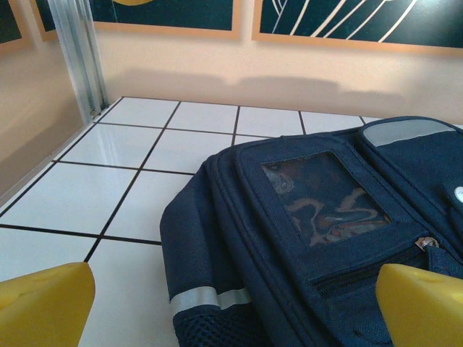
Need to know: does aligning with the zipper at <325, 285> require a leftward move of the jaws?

no

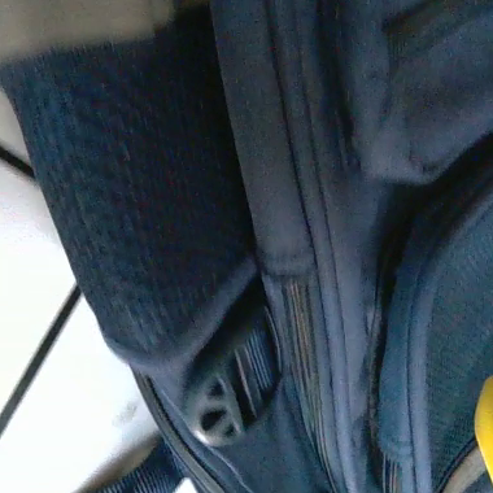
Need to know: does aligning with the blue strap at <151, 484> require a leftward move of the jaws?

yes

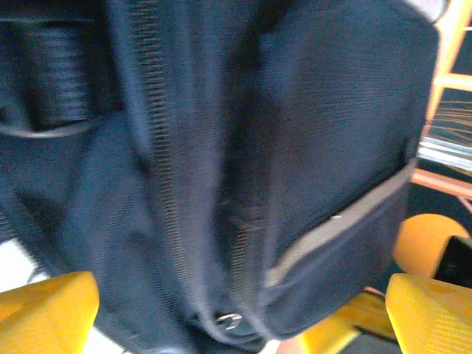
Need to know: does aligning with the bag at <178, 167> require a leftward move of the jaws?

yes

